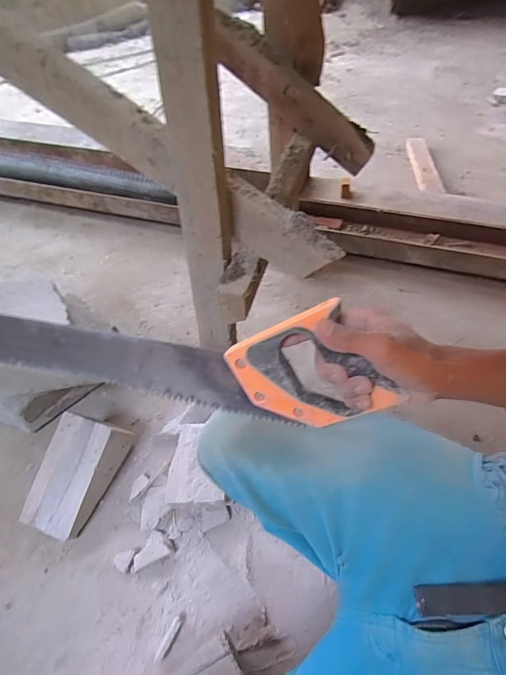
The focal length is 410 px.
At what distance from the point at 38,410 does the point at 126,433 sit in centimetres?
19.1

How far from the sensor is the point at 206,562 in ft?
2.044

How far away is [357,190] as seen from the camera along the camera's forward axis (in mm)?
1130

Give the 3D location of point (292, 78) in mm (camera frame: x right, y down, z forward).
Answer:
(67, -409, 717)

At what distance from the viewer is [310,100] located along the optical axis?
28.29 inches

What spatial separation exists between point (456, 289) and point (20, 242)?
120.1cm

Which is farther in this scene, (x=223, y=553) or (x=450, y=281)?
(x=450, y=281)

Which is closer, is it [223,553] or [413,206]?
[223,553]

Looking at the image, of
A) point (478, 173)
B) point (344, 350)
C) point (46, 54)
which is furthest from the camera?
point (478, 173)

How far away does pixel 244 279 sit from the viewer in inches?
21.70

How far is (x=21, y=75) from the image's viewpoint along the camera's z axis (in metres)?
0.548

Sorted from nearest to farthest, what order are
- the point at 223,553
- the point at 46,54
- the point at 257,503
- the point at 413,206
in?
1. the point at 257,503
2. the point at 46,54
3. the point at 223,553
4. the point at 413,206

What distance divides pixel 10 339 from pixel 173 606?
452 mm

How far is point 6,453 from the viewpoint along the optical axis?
798 millimetres

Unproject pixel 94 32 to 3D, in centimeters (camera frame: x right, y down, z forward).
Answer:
(-70.4, -133.9, 207.4)

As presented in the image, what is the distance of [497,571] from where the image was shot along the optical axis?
1.104ft

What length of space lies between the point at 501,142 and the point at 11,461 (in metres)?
1.690

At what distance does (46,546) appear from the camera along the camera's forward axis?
0.670 m

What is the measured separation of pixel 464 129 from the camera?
58.17 inches

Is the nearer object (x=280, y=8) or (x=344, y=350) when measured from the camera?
(x=344, y=350)

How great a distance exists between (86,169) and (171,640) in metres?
1.209

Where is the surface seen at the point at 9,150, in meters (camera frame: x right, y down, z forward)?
(-0.722, -0.540, 1.345)

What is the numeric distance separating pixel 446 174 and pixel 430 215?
0.355 m
